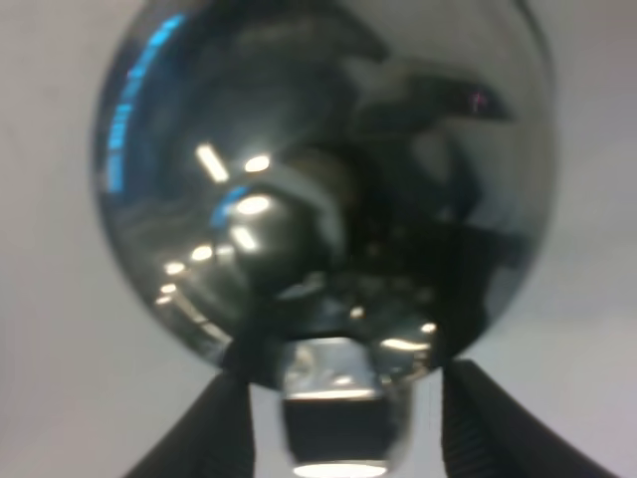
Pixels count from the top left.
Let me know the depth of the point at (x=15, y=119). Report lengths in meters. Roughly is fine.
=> 0.21
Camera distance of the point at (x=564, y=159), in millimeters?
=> 177
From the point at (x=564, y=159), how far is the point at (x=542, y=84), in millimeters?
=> 23
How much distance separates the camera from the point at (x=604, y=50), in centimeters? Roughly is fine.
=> 17
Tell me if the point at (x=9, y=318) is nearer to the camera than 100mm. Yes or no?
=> No.
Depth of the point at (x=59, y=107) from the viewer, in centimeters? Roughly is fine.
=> 20
